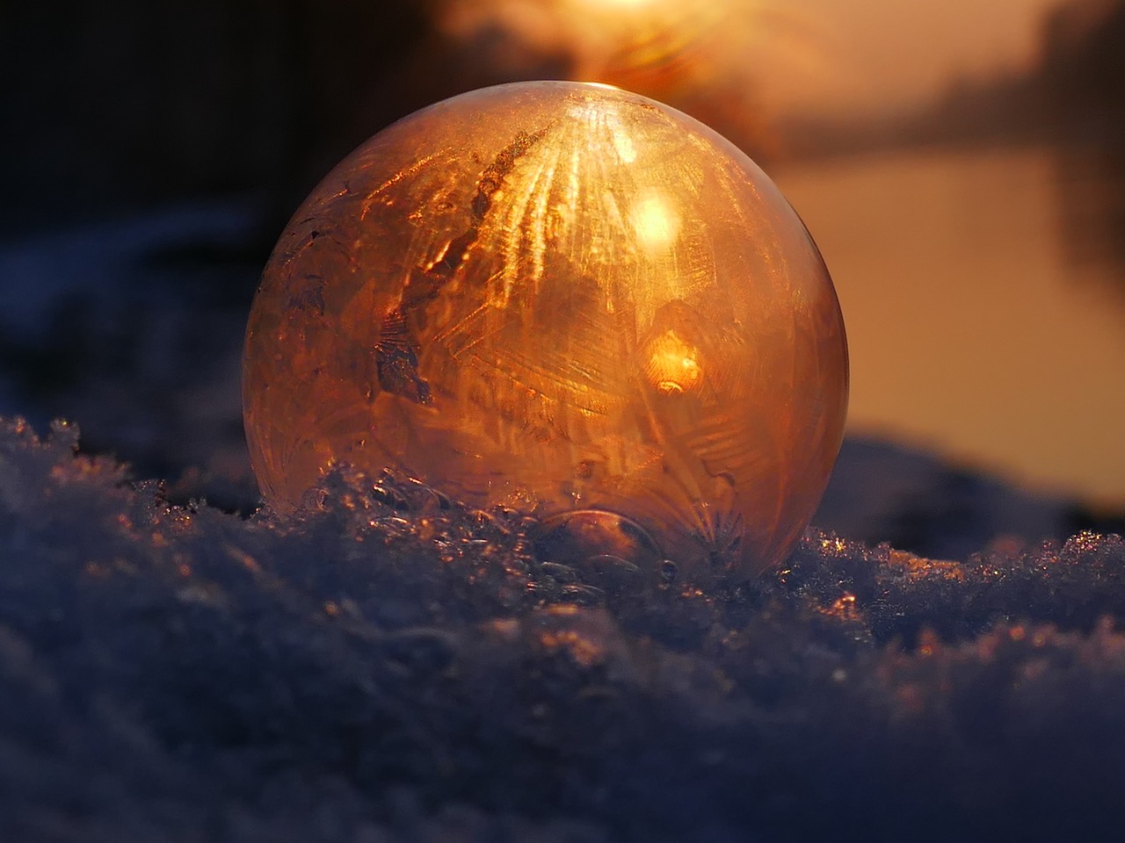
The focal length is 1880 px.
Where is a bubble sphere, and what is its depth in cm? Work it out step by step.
Position in the image: (558, 325)
Edges: (265, 271), (846, 384)
Size in pixels = √((846 - 265)² + (384 - 271)²) = 592 px
Real size ≈ 4.9 cm
Distance from the camera = focal length · real size / size in pixels = 1880 · 4.9 / 592 = 15.6 cm
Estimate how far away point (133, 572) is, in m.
0.13
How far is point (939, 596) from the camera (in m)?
0.17
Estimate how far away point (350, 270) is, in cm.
15.8
